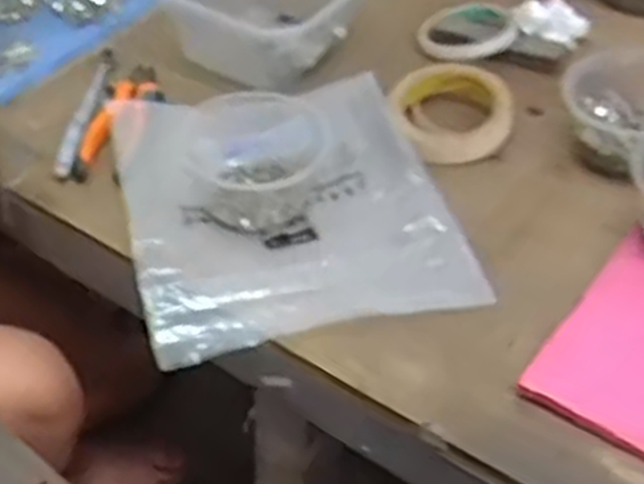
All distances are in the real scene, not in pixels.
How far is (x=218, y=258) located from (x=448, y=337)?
0.175 m

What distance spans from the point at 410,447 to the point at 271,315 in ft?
0.432

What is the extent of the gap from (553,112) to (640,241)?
19.4 centimetres

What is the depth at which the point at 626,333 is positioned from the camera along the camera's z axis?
65.4cm

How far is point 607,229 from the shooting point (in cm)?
75.4

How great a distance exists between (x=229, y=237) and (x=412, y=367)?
0.577ft

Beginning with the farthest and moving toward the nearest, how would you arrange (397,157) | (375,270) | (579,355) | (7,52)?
(7,52), (397,157), (375,270), (579,355)

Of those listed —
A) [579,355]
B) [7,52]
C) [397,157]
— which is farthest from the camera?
[7,52]

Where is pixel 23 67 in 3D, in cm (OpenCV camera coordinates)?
(-27.3, -16.0, 87.0)

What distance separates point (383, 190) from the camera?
75.6 centimetres

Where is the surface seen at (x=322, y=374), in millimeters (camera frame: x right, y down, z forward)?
(-1, 89, 654)

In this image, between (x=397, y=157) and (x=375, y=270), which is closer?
(x=375, y=270)

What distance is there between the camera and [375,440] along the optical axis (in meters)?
0.654

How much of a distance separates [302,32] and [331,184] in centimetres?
17.4

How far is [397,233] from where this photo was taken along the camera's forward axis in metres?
0.731

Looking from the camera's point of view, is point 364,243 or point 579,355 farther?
point 364,243

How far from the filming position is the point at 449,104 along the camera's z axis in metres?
0.869

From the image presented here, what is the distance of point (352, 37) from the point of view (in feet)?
3.181

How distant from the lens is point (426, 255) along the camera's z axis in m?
0.720

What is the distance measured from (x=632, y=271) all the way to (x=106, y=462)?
0.705 meters

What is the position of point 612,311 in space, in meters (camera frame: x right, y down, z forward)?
(0.189, 0.047, 0.665)

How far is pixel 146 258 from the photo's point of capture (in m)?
0.710

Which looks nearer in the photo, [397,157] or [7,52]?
[397,157]
